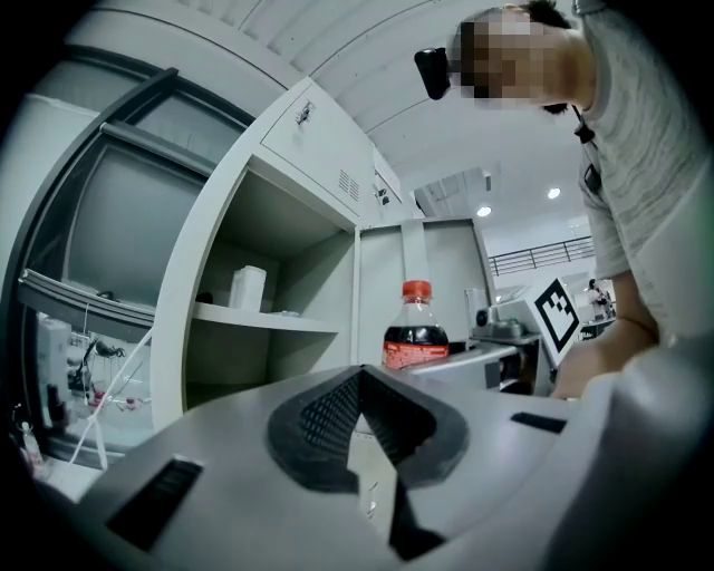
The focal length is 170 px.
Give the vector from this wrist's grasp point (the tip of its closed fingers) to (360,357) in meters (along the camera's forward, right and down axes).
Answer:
(0.177, -0.004, 0.079)

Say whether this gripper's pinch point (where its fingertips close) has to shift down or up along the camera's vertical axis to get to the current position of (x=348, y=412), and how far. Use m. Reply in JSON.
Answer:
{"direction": "down", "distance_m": 0.028}

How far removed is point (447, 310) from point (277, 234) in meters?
0.448

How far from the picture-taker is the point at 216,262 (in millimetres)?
442

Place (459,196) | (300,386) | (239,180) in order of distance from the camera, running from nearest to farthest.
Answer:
(300,386)
(239,180)
(459,196)

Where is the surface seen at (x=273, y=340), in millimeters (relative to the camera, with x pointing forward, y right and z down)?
(499, -276, 186)

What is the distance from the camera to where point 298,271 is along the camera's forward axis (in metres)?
0.517

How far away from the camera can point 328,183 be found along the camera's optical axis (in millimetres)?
308

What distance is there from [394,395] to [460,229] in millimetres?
336

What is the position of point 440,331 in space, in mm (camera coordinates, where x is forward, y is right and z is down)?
(137, 72, 42)

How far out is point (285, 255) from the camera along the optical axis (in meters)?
0.564

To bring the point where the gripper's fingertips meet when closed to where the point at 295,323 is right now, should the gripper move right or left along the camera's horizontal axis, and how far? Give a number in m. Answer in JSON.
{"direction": "left", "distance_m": 0.113}

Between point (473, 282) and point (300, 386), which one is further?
point (473, 282)

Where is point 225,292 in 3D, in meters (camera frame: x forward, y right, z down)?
(0.454, -0.422, 0.028)

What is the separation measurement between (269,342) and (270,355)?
4.3cm

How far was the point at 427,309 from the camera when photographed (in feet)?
0.496

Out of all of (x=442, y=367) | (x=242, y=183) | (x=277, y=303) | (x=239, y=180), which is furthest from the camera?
(x=277, y=303)

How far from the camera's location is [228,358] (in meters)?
0.406

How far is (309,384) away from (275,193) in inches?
12.60

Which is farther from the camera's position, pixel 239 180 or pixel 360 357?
pixel 360 357

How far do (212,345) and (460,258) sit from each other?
2.163ft

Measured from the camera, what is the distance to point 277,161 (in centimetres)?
21.7

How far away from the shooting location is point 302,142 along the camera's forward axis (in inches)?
10.41

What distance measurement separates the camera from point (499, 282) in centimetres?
513.9

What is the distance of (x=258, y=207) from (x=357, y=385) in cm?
38.1

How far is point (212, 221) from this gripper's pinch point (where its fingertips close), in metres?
0.207

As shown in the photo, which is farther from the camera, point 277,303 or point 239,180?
point 277,303
